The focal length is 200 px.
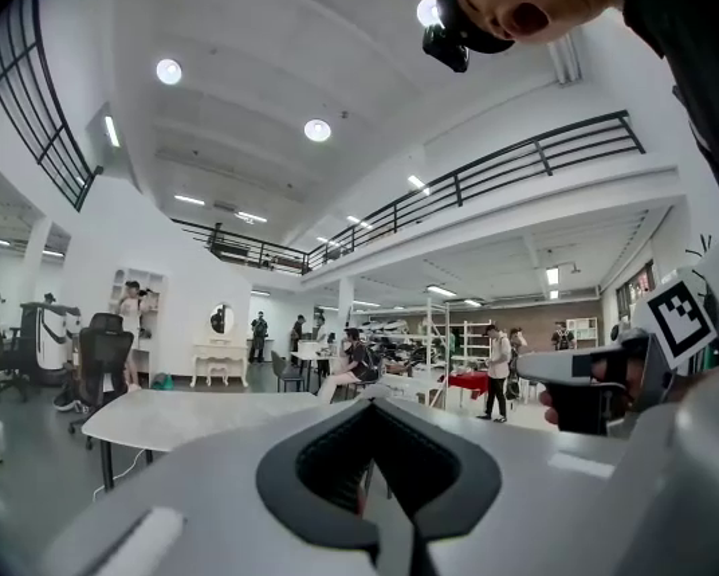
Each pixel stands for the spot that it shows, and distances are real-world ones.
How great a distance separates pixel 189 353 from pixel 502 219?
550.5 centimetres

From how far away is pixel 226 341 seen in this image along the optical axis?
140.37 inches

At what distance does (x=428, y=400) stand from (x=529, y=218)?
2.849 m

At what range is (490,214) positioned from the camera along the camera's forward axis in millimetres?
2338

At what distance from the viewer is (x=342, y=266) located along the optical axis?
15.227 ft

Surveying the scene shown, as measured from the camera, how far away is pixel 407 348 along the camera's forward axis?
3.313m

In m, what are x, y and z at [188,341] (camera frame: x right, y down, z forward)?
(-3.209, 0.954, 3.090)

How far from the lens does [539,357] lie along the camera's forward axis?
0.147 metres

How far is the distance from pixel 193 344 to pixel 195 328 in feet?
0.999

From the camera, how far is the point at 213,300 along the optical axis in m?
3.531

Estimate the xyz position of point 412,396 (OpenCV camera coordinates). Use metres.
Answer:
(0.893, 1.854, 3.092)

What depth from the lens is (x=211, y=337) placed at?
3.383m

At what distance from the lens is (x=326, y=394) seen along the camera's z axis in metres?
2.738

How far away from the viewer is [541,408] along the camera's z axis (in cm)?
269.2

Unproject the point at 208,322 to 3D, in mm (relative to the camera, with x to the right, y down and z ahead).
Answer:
(-2926, 638, 3398)

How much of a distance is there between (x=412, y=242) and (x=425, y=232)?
304 millimetres

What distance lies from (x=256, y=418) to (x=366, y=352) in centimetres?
236.9
